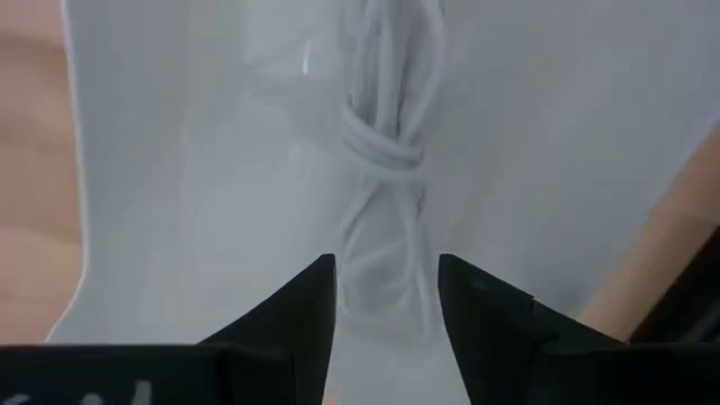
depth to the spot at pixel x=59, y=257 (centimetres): 18.7
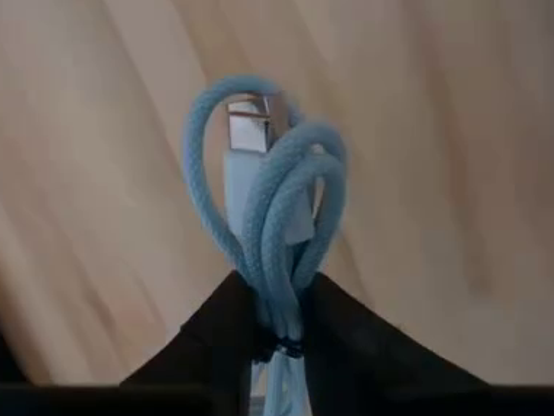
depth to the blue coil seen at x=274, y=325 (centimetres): 9.3
